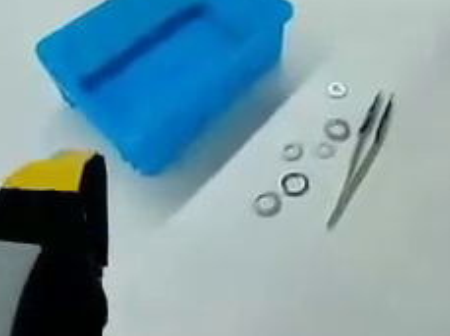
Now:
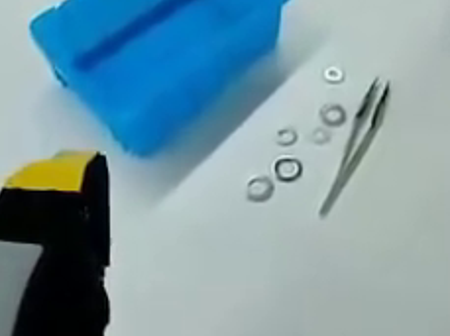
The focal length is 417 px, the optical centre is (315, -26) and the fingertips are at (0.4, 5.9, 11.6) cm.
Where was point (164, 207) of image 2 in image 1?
[172, 223]
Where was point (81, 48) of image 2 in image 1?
[86, 69]
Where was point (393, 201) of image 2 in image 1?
[398, 214]
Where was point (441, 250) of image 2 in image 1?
[444, 263]
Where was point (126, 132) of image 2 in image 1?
[134, 152]
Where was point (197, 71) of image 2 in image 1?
[203, 90]
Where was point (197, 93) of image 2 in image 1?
[204, 111]
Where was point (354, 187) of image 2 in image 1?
[359, 201]
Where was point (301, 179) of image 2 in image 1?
[308, 194]
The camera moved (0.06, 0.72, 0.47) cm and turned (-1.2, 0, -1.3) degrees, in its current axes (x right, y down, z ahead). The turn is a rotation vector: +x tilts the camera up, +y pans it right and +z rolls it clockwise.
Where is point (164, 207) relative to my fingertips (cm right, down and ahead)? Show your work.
Same point in image 1: (172, 223)
Lens distortion: too large to triangulate
Estimated depth ≈ 20.8 cm
Right of the camera ≈ -9.0 cm
Down from the camera ≈ 13.9 cm
Offset = (right, down, depth) − fingertips = (-9.0, 13.9, 20.8) − (0.4, 5.9, 11.6) = (-9.4, 8.0, 9.2) cm
Between the fingers? no
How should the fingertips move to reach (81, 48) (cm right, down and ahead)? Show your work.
Same point in image 1: (86, 69)
Lens distortion: too large to triangulate
Estimated depth ≈ 28.7 cm
Right of the camera ≈ -18.4 cm
Down from the camera ≈ 5.8 cm
Offset = (right, down, depth) − fingertips = (-18.4, 5.8, 28.7) − (0.4, 5.9, 11.6) = (-18.8, -0.1, 17.1) cm
Between the fingers? no
